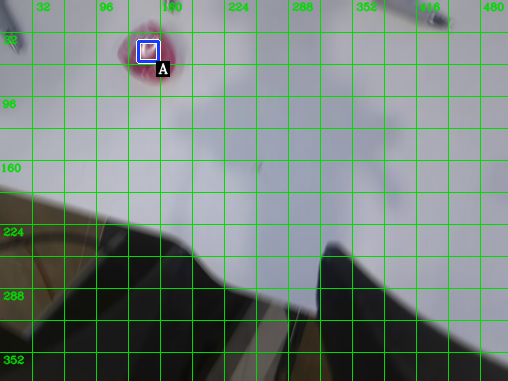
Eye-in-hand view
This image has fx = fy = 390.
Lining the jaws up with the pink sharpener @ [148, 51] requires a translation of 74 millimeters left and 36 millimeters up.
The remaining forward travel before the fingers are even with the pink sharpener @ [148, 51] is 210 millimeters.
